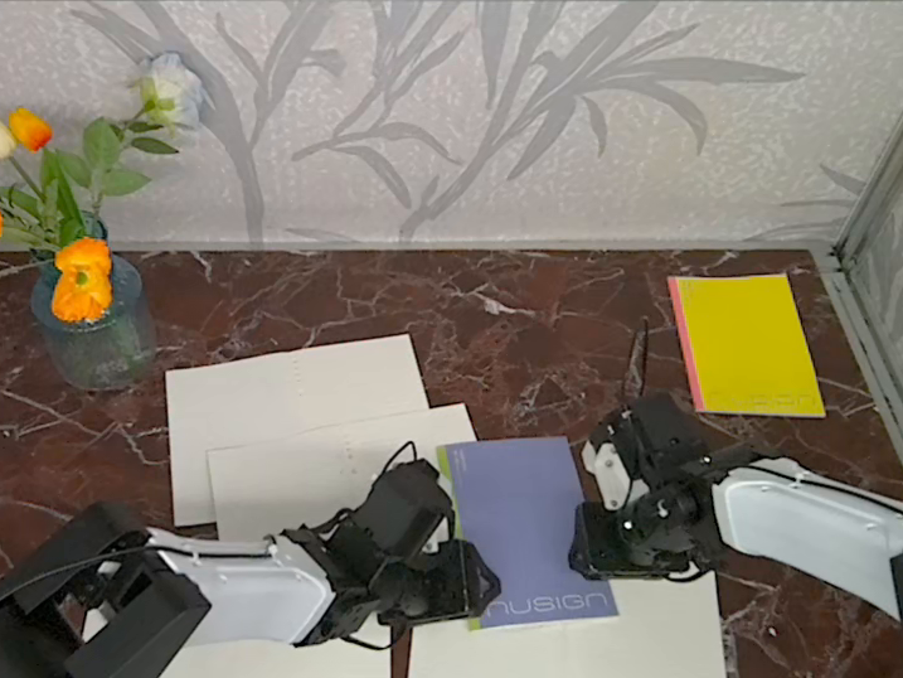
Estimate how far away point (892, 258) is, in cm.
119.6
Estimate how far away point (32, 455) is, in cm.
103.5
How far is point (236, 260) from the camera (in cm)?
122.2
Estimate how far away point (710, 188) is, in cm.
121.5
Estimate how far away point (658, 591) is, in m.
0.924
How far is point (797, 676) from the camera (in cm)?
87.8
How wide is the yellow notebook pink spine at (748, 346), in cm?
16.3
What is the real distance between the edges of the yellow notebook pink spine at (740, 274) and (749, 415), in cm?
22.6
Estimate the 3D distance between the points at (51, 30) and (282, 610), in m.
0.720
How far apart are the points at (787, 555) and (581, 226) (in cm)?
69.5
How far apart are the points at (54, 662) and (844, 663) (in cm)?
75.5
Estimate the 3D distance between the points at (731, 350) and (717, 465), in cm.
45.9
